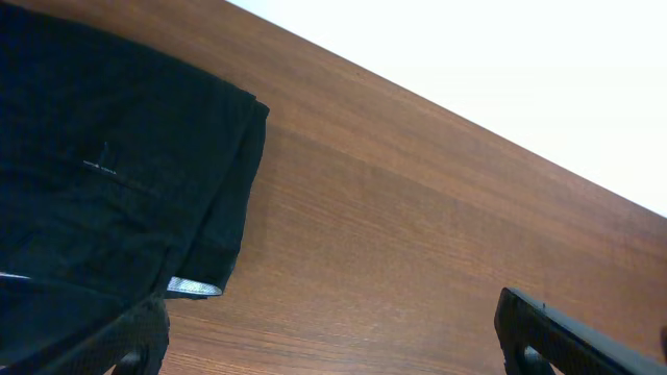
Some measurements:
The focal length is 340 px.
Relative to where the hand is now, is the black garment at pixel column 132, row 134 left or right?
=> left
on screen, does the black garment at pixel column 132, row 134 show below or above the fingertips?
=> above
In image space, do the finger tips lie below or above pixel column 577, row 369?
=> above
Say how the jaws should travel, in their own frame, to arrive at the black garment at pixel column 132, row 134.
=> 18.9 cm to the left / 2.1 cm down / 23.3 cm forward
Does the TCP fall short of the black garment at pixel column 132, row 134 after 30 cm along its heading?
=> nope
